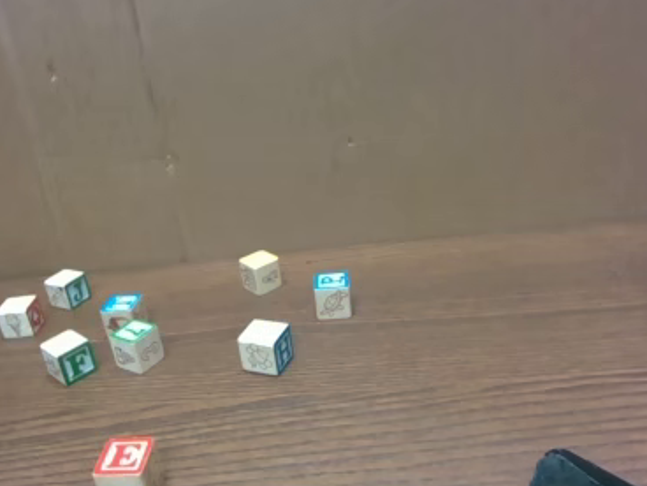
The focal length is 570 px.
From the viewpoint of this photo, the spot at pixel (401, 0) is 0.535 metres away.
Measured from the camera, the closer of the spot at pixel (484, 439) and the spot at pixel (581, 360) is the spot at pixel (484, 439).
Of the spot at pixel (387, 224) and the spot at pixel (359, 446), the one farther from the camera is the spot at pixel (387, 224).
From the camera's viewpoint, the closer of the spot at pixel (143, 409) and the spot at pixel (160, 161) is the spot at pixel (143, 409).
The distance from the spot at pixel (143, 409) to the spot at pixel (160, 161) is 0.284 metres.
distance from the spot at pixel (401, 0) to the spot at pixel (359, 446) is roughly 0.392 metres
